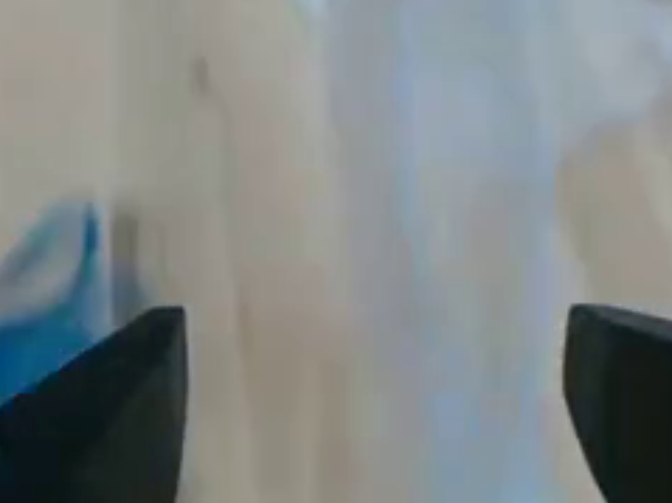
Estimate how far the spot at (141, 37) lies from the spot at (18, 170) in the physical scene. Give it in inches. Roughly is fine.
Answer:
Approx. 3 inches.
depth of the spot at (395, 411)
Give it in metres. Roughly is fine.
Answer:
Approx. 0.32 metres.
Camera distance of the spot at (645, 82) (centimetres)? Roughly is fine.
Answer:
Approx. 40 centimetres.
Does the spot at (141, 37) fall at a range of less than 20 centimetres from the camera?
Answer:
No.
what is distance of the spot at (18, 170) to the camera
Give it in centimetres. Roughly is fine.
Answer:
Approx. 34 centimetres.
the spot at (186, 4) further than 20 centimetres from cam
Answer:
Yes.
